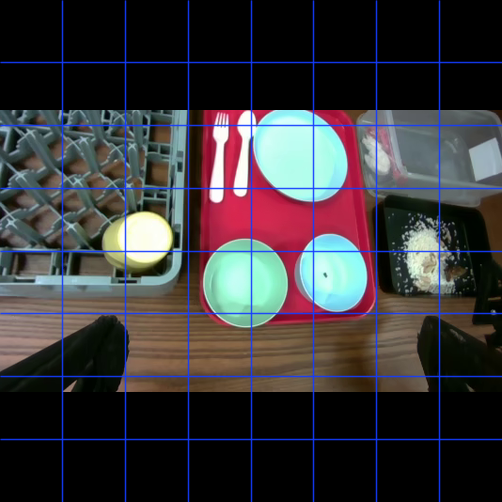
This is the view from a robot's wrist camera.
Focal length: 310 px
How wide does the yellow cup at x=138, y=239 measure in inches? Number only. 3.0
